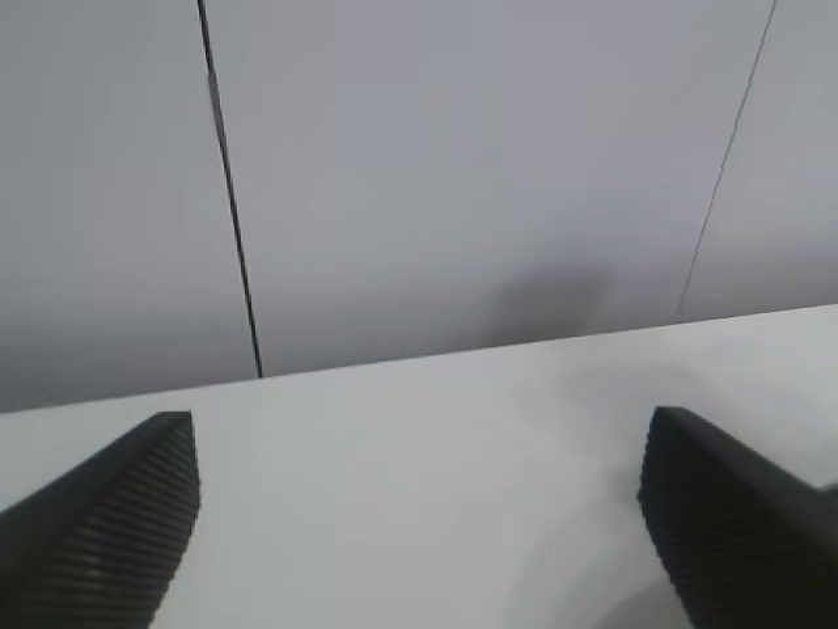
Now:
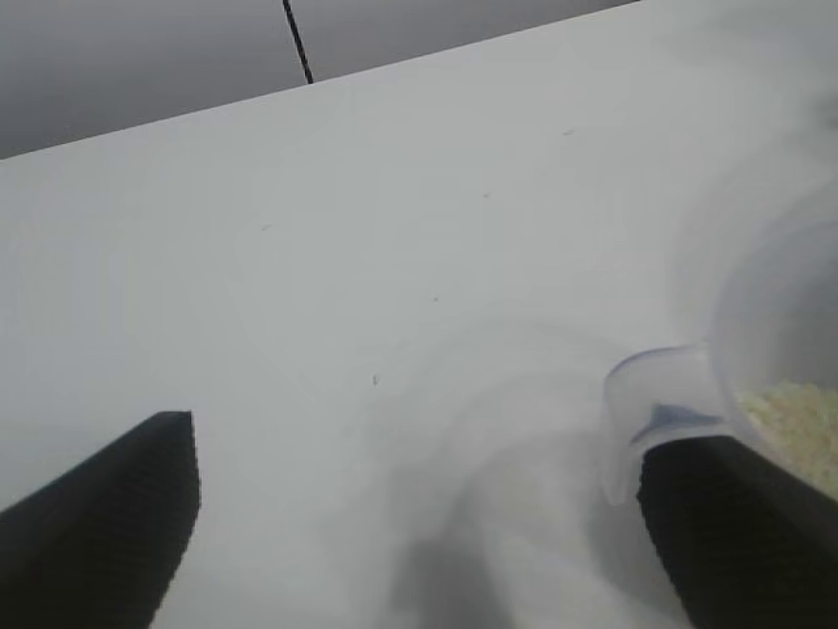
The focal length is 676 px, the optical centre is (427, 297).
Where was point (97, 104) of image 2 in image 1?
[59, 350]
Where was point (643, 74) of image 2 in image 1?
[502, 424]
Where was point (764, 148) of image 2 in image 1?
[571, 516]
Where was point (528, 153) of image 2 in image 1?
[413, 488]
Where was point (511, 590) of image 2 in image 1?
out of view
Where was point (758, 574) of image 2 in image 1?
on the gripper
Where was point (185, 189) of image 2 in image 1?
hidden
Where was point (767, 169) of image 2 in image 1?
[571, 537]
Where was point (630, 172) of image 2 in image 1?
[482, 521]
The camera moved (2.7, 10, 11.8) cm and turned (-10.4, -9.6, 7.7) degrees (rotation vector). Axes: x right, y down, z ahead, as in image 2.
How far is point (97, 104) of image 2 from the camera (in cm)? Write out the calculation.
In image 1: (59, 350)
Lens distortion: small
With the camera's turn undone = (59, 350) rotated by (10.4, 9.6, -7.7) degrees = (197, 266)
Disparity in y = 266 − 104 = 162 px
Pixels from centre = 266 − 297 = -31 px
Depth = (focal length × move down − pixels from centre × move ahead) ÷ disparity = (676 × 10 − (-31) × 11.8) ÷ 162 = (6760 − (-365.8)) ÷ 162 = 7125.8 ÷ 162 = 44.0 cm
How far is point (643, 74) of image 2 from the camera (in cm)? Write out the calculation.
In image 1: (502, 424)
Lens distortion: small
With the camera's turn undone = (502, 424) rotated by (10.4, 9.6, -7.7) degrees = (626, 283)
Disparity in y = 283 − 74 = 209 px
Pixels from centre = 283 − 297 = -14 px
Depth = (focal length × move down − pixels from centre × move ahead) ÷ disparity = (676 × 10 − (-14) × 11.8) ÷ 209 = (6760 − (-165.2)) ÷ 209 = 6925.2 ÷ 209 = 33.1 cm
